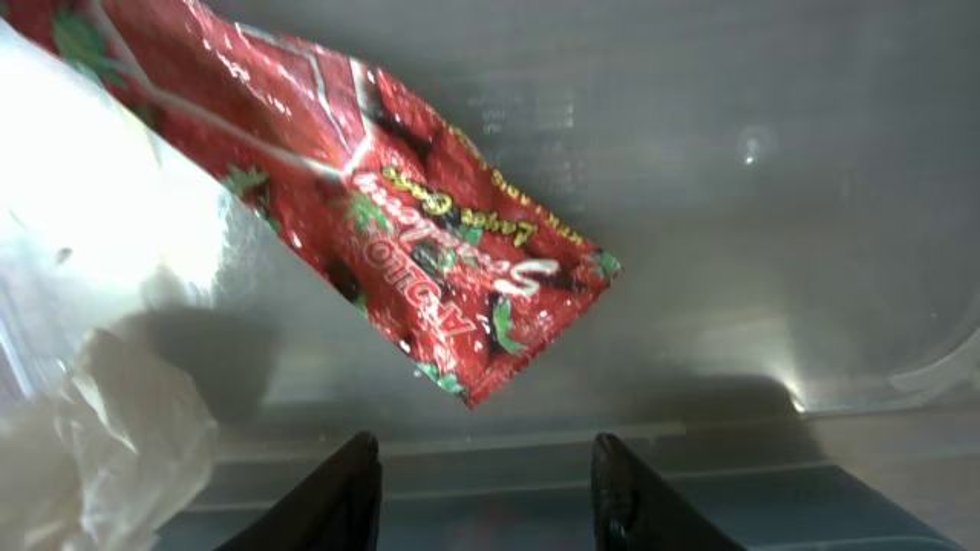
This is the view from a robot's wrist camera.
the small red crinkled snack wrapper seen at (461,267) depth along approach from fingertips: 4 cm
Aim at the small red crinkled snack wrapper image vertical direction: Up
